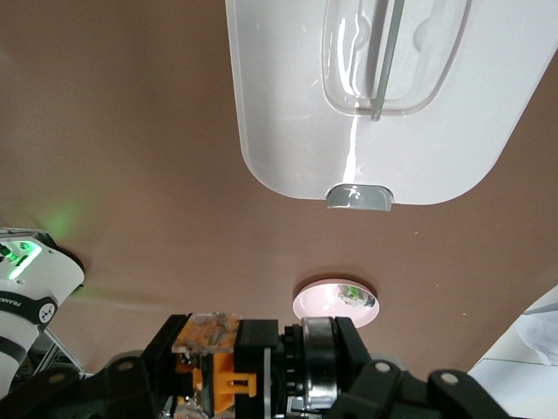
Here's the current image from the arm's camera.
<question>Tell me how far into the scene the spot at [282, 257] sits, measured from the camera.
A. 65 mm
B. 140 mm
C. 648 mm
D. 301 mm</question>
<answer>C.</answer>
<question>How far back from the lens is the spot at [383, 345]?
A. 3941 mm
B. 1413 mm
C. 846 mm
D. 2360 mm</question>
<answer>C.</answer>
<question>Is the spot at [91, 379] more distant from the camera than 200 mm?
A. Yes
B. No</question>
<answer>B.</answer>
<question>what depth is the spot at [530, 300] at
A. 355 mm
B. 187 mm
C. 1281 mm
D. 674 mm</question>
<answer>D.</answer>
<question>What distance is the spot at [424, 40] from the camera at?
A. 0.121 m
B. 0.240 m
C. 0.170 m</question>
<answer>B.</answer>
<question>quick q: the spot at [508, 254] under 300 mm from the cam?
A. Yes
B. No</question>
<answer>B.</answer>
